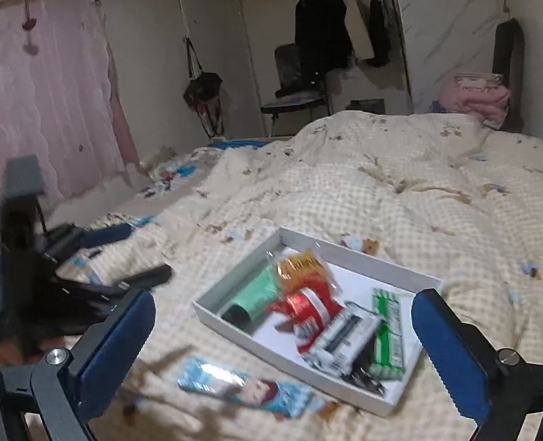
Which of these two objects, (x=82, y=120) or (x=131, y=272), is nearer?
(x=131, y=272)

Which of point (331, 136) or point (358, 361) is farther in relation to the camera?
point (331, 136)

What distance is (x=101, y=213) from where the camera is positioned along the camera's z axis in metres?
1.649

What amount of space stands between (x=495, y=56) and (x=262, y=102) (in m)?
2.195

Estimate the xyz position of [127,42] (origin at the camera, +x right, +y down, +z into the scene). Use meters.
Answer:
(-0.950, -1.134, 1.620)

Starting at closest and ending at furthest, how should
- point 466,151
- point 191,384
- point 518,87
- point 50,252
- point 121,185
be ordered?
point 50,252 < point 191,384 < point 466,151 < point 518,87 < point 121,185

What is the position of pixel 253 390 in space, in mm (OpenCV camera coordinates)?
(-20, 173, 283)

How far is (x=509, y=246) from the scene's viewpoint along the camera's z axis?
456 millimetres

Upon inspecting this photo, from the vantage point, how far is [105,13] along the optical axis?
141.5 cm

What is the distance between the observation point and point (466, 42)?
142.9 centimetres

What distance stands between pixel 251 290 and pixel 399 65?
2.389 meters

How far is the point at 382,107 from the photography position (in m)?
2.347

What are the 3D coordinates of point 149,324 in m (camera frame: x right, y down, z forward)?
(-0.045, 0.039, 0.105)

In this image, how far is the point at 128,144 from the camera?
1.760 m

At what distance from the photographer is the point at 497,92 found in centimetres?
103.3

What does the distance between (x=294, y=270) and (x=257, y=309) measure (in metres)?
0.068

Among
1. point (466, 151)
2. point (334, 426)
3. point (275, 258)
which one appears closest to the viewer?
point (334, 426)

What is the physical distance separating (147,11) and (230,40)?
37.19 inches

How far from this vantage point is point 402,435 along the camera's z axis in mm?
213

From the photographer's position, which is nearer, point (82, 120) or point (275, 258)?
point (275, 258)

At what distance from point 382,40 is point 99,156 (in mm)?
2024

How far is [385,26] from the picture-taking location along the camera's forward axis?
180.5 cm

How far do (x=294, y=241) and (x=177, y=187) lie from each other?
3.468 ft
